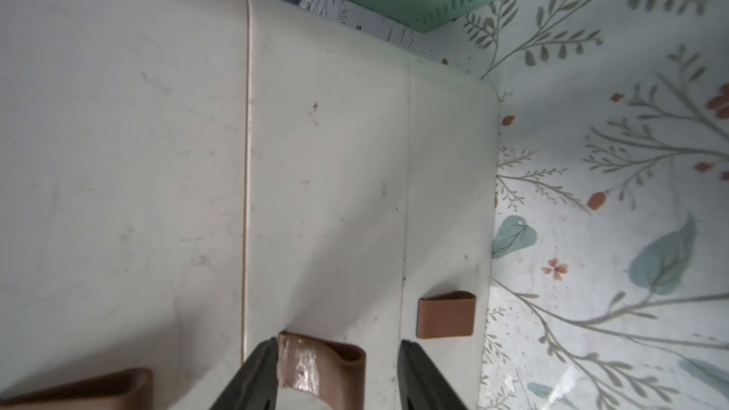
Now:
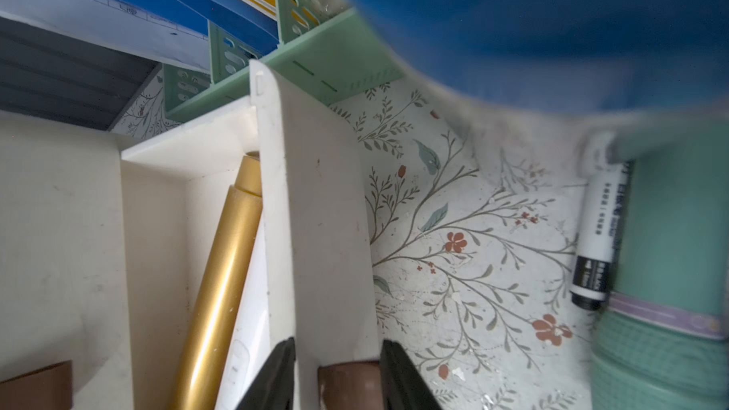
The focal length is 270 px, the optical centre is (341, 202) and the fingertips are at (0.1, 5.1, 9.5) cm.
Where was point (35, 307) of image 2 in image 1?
[107, 279]
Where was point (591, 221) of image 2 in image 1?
out of view
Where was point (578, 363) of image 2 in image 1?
out of view
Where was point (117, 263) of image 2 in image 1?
[231, 222]
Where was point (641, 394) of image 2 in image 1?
out of view
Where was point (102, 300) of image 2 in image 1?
[206, 280]
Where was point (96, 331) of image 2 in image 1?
[194, 325]
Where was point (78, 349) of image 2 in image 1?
[169, 349]
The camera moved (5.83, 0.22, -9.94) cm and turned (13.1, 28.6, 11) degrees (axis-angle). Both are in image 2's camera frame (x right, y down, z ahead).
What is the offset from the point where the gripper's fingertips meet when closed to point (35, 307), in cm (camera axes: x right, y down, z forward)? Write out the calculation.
In image 1: (107, 279)
Lens distortion: small
With the camera's turn undone = (107, 279) rotated by (-13.1, -28.6, -11) degrees = (-465, 662)
Disparity in x = -465 − 35 = -500 px
Pixels from centre = -465 − 341 = -806 px
Depth = (focal length × move right − pixels from centre × move ahead) / disparity = (270 × 5.83 − (-806) × (-9.94)) / (-500) = (1574.1 − 8011.64) / (-500) = -6437.54 / (-500) = 12.9 cm
Right of the camera ≈ -14.7 cm
Down from the camera ≈ 4.7 cm
From the fingertips = (right, down, depth) − fingertips = (-14.7, 4.7, 12.9) − (0.1, 5.1, 9.5) = (-14.8, -0.4, 3.4) cm
Between the fingers? no
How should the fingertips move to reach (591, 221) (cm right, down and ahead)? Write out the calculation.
In image 1: out of view, so can't triangulate
Depth by eye ≈ 16.0 cm
Right of the camera ≈ 14.9 cm
Down from the camera ≈ 1.0 cm
From the fingertips = (right, down, depth) − fingertips = (14.9, 1.0, 16.0) − (0.1, 5.1, 9.5) = (14.8, -4.1, 6.5) cm
Between the fingers? no
